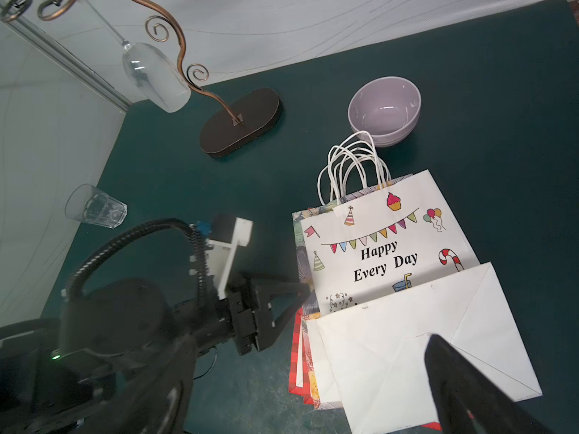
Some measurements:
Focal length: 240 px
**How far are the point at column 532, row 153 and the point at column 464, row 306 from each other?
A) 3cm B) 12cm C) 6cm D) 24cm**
D)

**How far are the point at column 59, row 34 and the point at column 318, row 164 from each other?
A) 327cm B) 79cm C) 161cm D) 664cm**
B)

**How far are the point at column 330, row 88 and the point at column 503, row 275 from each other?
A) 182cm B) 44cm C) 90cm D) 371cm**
B)

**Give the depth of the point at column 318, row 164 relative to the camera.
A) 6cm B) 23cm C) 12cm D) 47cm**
D)

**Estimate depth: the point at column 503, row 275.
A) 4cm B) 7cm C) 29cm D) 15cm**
C)

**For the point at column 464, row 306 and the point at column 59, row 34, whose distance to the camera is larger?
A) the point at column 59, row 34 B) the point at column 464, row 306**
A)

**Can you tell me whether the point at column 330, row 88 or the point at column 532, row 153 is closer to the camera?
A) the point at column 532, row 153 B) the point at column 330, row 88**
A)

